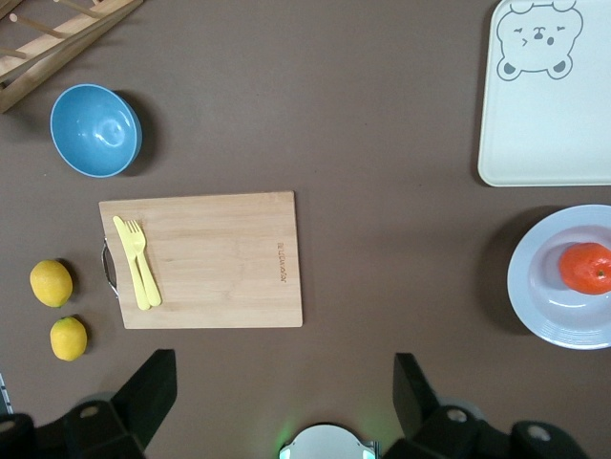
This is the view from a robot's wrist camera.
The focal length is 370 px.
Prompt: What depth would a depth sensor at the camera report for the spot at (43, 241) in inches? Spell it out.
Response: Twenty-six inches.

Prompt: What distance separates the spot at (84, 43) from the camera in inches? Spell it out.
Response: Twenty-two inches.

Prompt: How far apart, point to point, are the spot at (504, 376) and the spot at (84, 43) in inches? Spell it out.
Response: Thirty-five inches.

